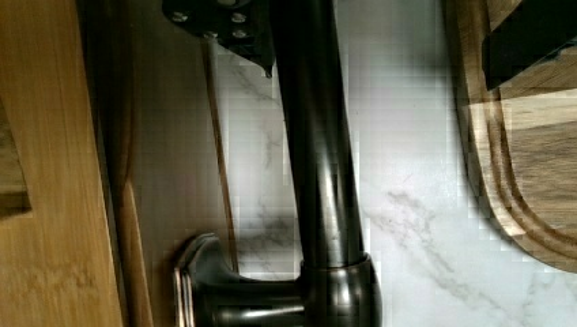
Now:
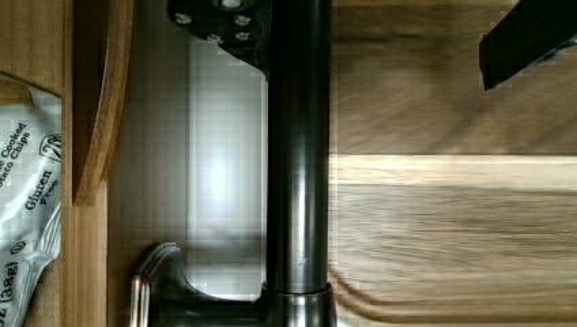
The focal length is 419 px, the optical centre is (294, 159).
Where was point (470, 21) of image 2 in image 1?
out of view
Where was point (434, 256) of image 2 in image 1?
out of view
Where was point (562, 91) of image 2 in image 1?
out of view
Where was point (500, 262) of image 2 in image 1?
out of view
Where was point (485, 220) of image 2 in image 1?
out of view
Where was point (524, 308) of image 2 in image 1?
out of view
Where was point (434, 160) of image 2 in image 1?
out of view
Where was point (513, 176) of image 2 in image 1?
out of view
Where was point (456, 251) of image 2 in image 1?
out of view
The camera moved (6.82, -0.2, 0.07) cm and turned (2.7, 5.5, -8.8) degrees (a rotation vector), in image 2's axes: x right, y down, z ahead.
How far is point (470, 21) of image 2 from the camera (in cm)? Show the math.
Same point in image 1: out of view, so can't triangulate
Depth by eye ≈ 21.0 cm
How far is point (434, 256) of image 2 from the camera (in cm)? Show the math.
Same point in image 1: out of view, so can't triangulate
Depth by eye ≈ 21.0 cm
